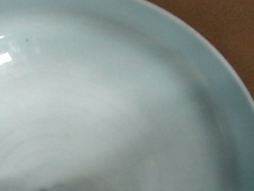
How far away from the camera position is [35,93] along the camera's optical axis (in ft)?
0.445

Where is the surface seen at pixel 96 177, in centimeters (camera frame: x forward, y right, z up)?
(14.5, -1.4, -3.8)

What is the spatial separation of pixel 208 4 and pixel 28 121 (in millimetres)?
91

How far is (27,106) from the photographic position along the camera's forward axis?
0.136 m

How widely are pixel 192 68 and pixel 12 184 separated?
9.5 cm

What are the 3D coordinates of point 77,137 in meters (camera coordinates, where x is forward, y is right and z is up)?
(0.141, -0.022, -0.019)

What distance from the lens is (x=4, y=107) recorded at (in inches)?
5.31

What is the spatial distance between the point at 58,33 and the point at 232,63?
2.99 inches

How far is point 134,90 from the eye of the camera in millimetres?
140

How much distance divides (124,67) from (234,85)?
4.3 centimetres

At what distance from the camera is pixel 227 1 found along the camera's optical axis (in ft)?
0.469

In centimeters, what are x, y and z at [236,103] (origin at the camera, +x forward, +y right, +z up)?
(13.2, 4.2, -0.4)

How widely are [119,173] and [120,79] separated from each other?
43 millimetres

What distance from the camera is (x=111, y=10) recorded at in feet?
0.409

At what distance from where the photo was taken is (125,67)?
138mm

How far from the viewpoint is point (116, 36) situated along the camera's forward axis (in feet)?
0.435

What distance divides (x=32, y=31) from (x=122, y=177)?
7.6cm

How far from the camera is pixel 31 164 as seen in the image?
5.54 inches
